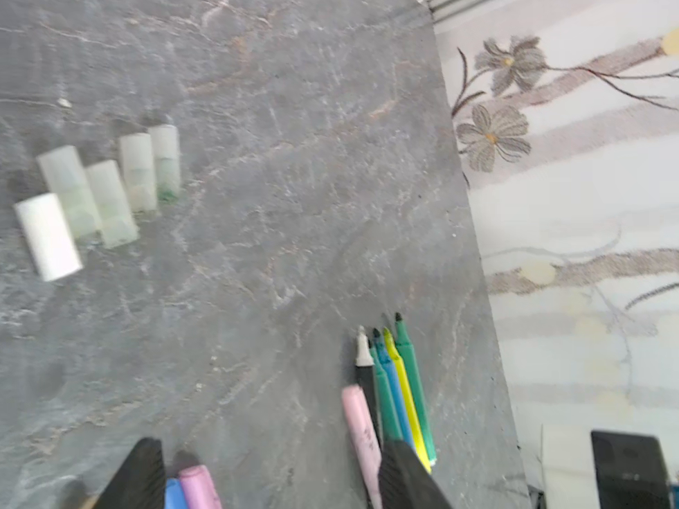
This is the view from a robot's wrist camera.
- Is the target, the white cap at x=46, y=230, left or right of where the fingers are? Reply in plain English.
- From what I can see, left.
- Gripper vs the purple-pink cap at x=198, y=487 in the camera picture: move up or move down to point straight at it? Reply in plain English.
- Down, in the image.
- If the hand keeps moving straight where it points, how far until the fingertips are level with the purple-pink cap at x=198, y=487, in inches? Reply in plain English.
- It's 2.9 inches.
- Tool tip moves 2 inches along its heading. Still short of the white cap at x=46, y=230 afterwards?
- Yep
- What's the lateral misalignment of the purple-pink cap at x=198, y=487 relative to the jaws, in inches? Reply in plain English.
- Close to 1.3 inches left.
